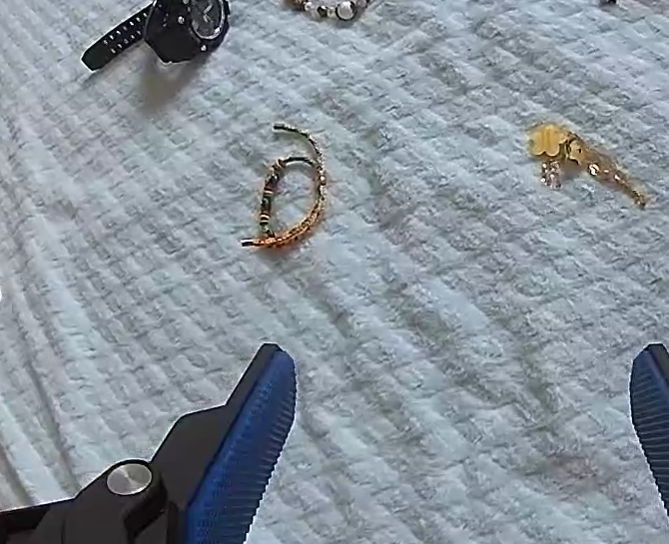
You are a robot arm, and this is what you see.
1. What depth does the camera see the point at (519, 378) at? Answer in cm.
Roughly 28.3 cm.
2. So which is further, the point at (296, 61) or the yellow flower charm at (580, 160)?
The point at (296, 61).
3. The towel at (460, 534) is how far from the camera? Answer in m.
Roughly 0.275 m.
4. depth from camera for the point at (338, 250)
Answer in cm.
Roughly 33.7 cm.
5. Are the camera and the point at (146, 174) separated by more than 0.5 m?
No.
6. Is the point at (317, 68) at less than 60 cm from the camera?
Yes.
